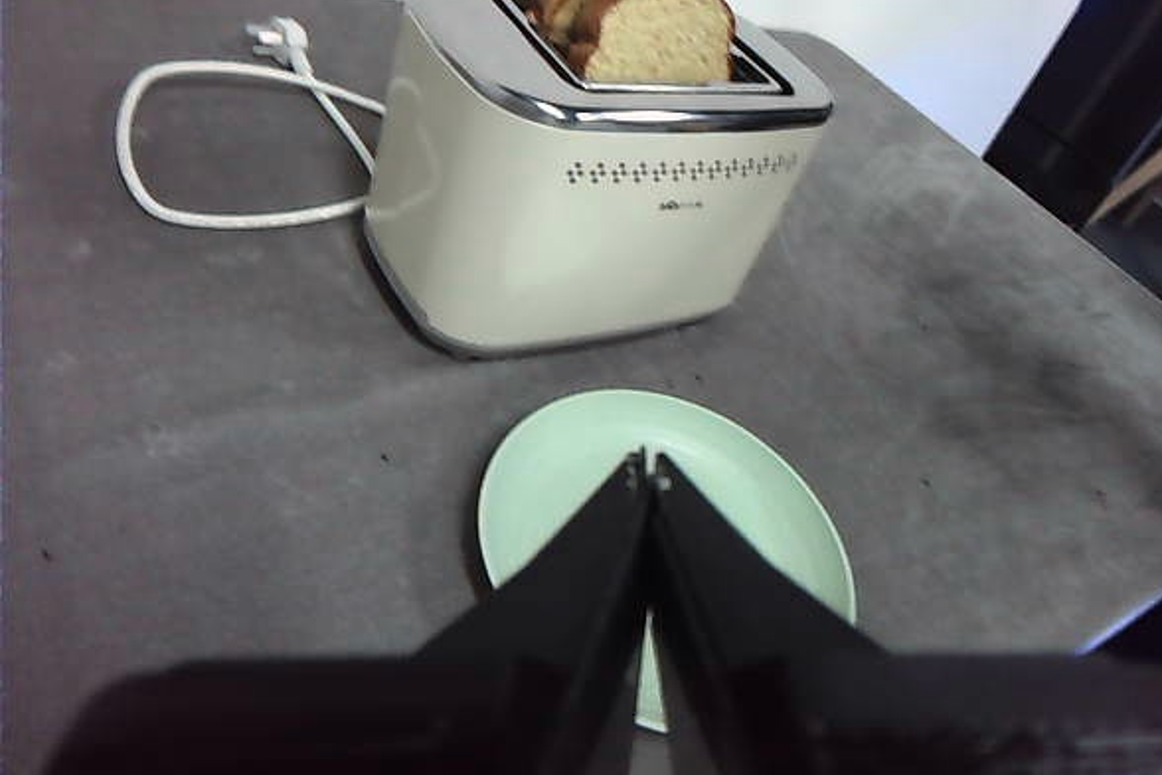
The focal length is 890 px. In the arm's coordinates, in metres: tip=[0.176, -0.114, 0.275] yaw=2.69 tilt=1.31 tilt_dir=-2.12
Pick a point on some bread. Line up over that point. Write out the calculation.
Bread: pixel (647, 28)
Spot straight below the gripper: below the image
Offset right in the image: about 0.023 m
Offset up in the image: about 0.378 m
Image right, in the arm's axes = (cos(yaw), sin(yaw)) = (cos(2.69), sin(2.69)) = (-0.900, 0.436)
Image up, in the arm's axes = (-sin(yaw), cos(yaw)) = (-0.436, -0.900)
Move = offset right * image right + offset up * image up = 0.023 * (-0.900, 0.436) + 0.378 * (-0.436, -0.900) = (-0.186, -0.330) m
New position = tip + move = (0.176, -0.114) + (-0.186, -0.330) = (-0.010, -0.444) m
Distance to move = sqrt((-0.186)^2 + (-0.330)^2) = 0.379 m
Already lined up (within 0.02 m)? 0.379 >= 0.02, so no
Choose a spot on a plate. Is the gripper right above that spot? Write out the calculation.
Plate: pixel (560, 453)
Spot straight below the gripper: below the image
Offset right in the image: about 0.040 m
Offset up in the image: about 0.256 m
Image right, in the arm's axes = (cos(yaw), sin(yaw)) = (cos(2.69), sin(2.69)) = (-0.900, 0.436)
Image up, in the arm's axes = (-sin(yaw), cos(yaw)) = (-0.436, -0.900)
Move = offset right * image right + offset up * image up = 0.040 * (-0.900, 0.436) + 0.256 * (-0.436, -0.900) = (-0.148, -0.213) m
New position = tip + move = (0.176, -0.114) + (-0.148, -0.213) = (0.028, -0.327) m
Distance to move = sqrt((-0.148)^2 + (-0.213)^2) = 0.259 m
Lined up (within 0.02 m)? 0.259 >= 0.02, so no
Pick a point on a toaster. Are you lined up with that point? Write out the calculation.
Toaster: pixel (550, 210)
Spot straight below the gripper: below the image
Offset right in the image: about -0.002 m
Offset up in the image: about 0.306 m
Image right, in the arm's axes = (cos(yaw), sin(yaw)) = (cos(2.69), sin(2.69)) = (-0.900, 0.436)
Image up, in the arm's axes = (-sin(yaw), cos(yaw)) = (-0.436, -0.900)
Move = offset right * image right + offset up * image up = -0.002 * (-0.900, 0.436) + 0.306 * (-0.436, -0.900) = (-0.132, -0.276) m
New position = tip + move = (0.176, -0.114) + (-0.132, -0.276) = (0.044, -0.390) m
Distance to move = sqrt((-0.132)^2 + (-0.276)^2) = 0.306 m
Lined up (within 0.02 m)? 0.306 >= 0.02, so no
